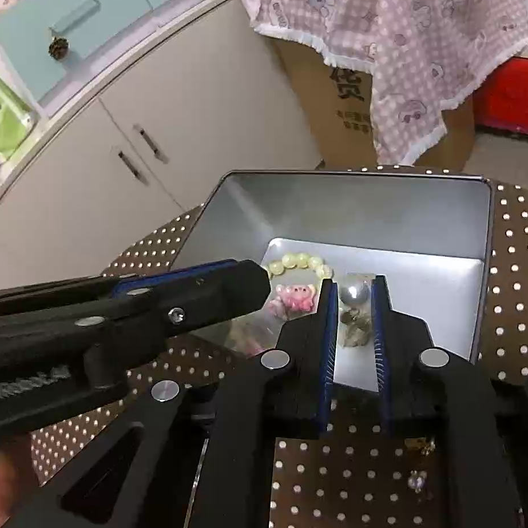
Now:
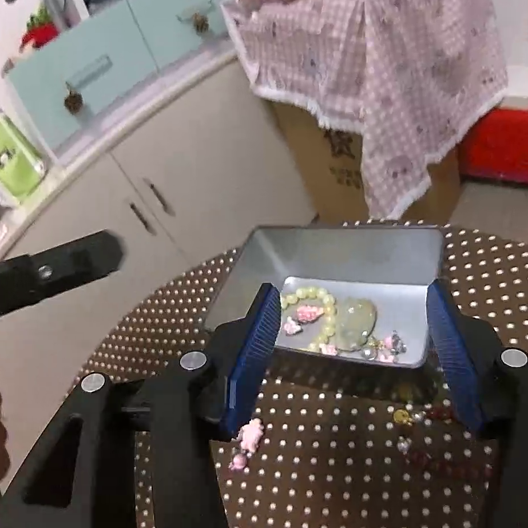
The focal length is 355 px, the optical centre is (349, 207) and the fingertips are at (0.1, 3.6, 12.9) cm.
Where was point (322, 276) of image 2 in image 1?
[318, 239]
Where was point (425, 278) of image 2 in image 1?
[456, 248]
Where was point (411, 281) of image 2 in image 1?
[435, 251]
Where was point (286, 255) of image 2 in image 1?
[270, 210]
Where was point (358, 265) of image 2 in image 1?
[364, 227]
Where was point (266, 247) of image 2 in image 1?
[241, 198]
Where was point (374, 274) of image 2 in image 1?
[386, 240]
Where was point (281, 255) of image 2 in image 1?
[262, 210]
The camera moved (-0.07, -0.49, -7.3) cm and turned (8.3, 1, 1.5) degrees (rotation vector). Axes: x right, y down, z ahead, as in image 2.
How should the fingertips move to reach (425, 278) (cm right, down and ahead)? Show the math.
Match in image 1: (456, 248)
Lens distortion: small
With the camera's turn undone = (456, 248) rotated by (-8.3, -1, -1.5) degrees = (454, 298)
Shift in x = 454 - 425 = 29 px
Pixels from centre = 454 - 349 = 105 px
Depth = (focal length × move right - pixels from centre × move ahead) / shift = (355 × (-0.07) - 105 × (-7.3)) / 29 = (-24.85 - (-766.5)) / 29 = 741.65 / 29 = 25.6 cm
Right of the camera ≈ 5.6 cm
Down from the camera ≈ 5.3 cm
From the fingertips = (right, down, depth) - fingertips = (5.6, 5.3, 25.6) - (0.1, 3.6, 12.9) = (5.5, 1.7, 12.7) cm
Between the fingers? no
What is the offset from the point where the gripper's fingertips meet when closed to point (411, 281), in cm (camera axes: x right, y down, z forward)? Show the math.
Match in image 1: (435, 251)
Lens distortion: small
With the camera's turn undone = (435, 251) rotated by (-8.3, -1, -1.5) degrees = (433, 302)
Shift in x = 433 - 411 = 22 px
Pixels from centre = 433 - 349 = 84 px
Depth = (focal length × move right - pixels from centre × move ahead) / shift = (355 × (-0.07) - 84 × (-7.3)) / 22 = (-24.85 - (-613.2)) / 22 = 588.35 / 22 = 26.7 cm
Right of the camera = (x - centre x) × depth / focal length = (411 - 349) × 26.7 / 355 = 4.7 cm
Down from the camera = (y - centre y) × depth / focal length = (281 - 207) × 26.7 / 355 = 5.6 cm
From the fingertips = (right, down, depth) - fingertips = (4.7, 5.6, 26.7) - (0.1, 3.6, 12.9) = (4.6, 2.0, 13.8) cm
Between the fingers? no
